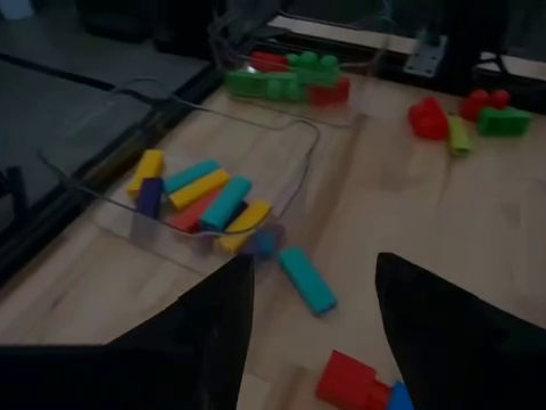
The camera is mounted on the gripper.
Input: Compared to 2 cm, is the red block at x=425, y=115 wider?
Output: Yes.
